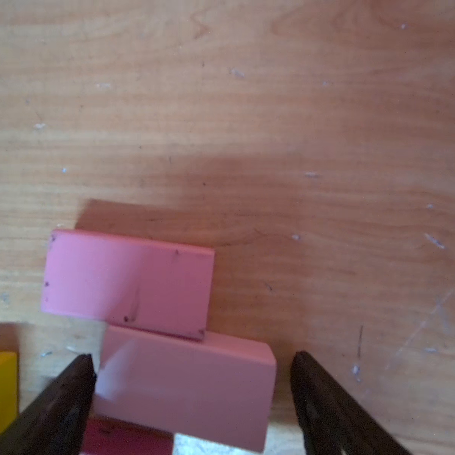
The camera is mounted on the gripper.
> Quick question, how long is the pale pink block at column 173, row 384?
5.8 centimeters
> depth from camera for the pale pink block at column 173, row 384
8.6 centimeters
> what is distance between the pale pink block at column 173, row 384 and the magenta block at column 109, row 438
3.5 centimeters
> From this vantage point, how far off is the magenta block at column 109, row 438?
9.5 centimeters
